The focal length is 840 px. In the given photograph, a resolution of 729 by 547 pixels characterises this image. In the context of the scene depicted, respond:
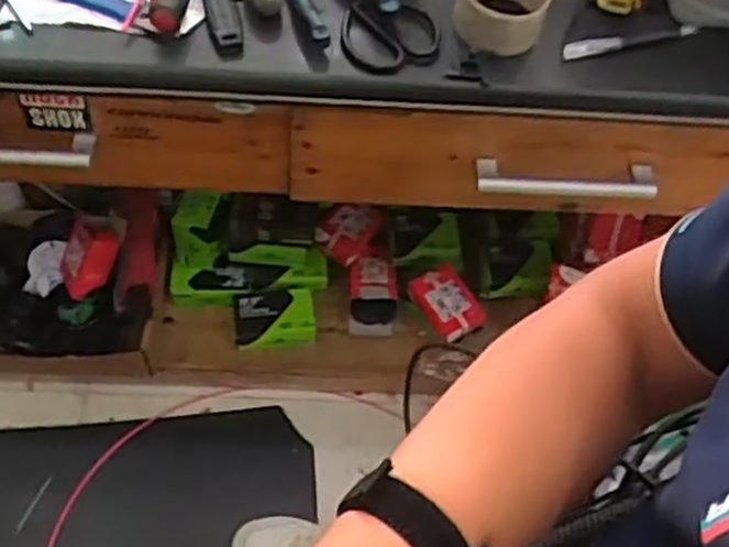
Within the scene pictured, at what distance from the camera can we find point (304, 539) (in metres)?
1.330

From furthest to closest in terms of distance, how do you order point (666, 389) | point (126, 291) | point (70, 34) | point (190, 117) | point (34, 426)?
1. point (34, 426)
2. point (126, 291)
3. point (190, 117)
4. point (70, 34)
5. point (666, 389)

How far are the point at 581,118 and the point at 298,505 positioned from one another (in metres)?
0.862

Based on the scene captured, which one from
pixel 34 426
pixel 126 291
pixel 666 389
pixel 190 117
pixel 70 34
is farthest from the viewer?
pixel 34 426

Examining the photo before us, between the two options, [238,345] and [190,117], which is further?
[238,345]

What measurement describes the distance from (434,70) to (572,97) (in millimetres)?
130

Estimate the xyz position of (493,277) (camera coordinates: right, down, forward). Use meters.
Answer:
(0.217, 0.007, 1.429)

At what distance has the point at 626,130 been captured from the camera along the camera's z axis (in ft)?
2.719

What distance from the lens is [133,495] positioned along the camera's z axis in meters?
1.377

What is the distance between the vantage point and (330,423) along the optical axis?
1.474 meters

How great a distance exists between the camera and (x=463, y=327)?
4.555 ft

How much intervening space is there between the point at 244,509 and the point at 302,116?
0.804m

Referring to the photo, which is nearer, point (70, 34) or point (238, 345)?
point (70, 34)

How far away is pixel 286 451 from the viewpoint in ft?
4.710

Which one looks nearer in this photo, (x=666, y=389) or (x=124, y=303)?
(x=666, y=389)

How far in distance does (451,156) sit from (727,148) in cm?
28.6

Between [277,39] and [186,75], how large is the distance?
88mm

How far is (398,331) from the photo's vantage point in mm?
1465

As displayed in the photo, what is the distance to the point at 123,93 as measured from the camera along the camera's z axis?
2.438 feet

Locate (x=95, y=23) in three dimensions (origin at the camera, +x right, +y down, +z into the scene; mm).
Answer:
(-239, -221, 727)

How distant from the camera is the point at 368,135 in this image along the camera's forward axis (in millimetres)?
830

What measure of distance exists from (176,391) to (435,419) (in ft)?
3.770

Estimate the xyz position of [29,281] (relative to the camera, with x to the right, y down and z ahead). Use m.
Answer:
(-0.551, 0.012, 1.375)
